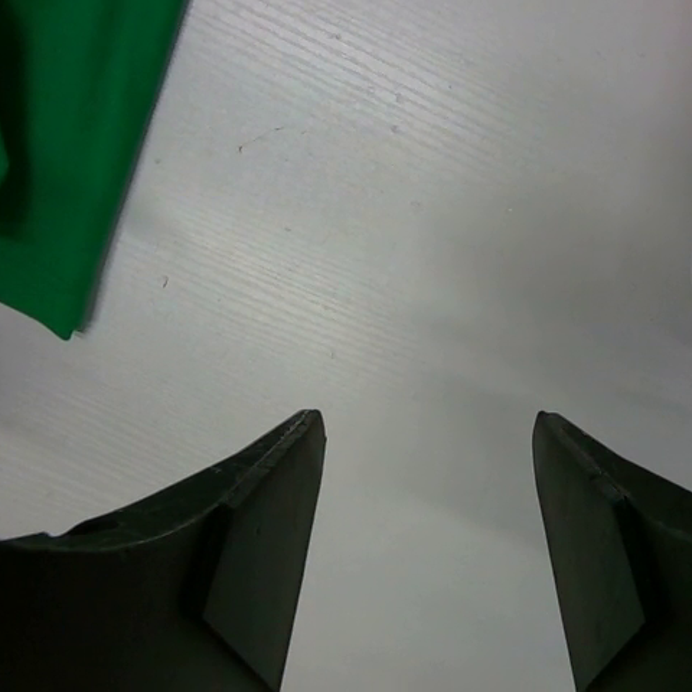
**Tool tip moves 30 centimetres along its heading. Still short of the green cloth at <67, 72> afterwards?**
No

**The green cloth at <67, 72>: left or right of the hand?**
Left

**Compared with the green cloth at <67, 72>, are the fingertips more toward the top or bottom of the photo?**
Bottom

